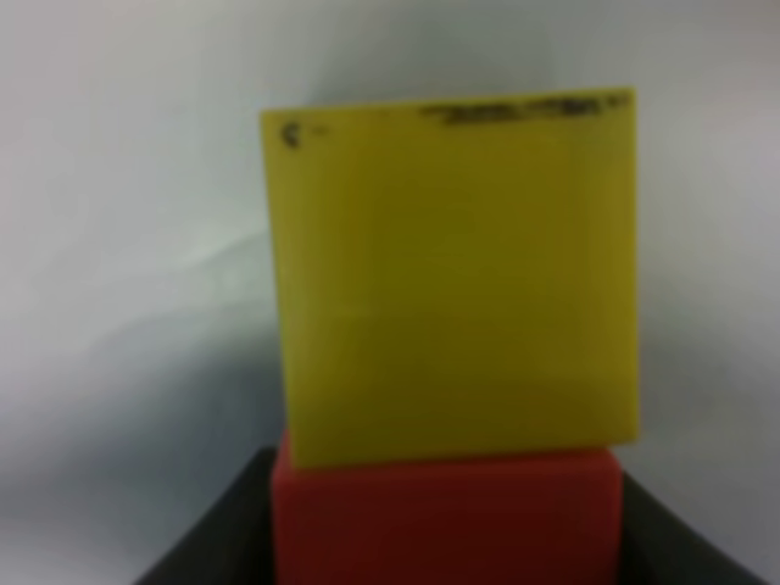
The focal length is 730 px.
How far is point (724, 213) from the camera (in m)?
0.114
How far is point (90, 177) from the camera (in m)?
0.110
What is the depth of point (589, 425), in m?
0.092
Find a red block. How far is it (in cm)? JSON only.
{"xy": [534, 521], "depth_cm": 9.3}
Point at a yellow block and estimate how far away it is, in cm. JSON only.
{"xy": [453, 234], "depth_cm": 8.5}
